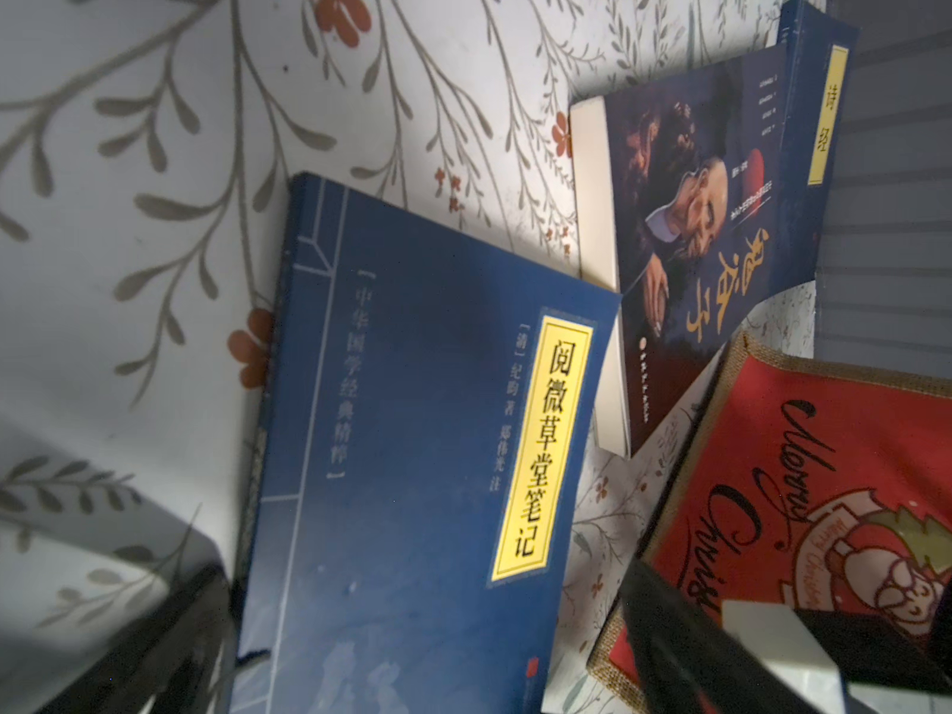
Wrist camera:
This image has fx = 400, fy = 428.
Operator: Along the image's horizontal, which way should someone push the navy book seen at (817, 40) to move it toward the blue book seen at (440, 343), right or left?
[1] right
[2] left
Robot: 2
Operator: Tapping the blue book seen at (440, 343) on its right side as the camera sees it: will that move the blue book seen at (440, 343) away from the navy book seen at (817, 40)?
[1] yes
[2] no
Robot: 1
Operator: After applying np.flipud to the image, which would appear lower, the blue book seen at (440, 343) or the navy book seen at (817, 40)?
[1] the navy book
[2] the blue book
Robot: 1
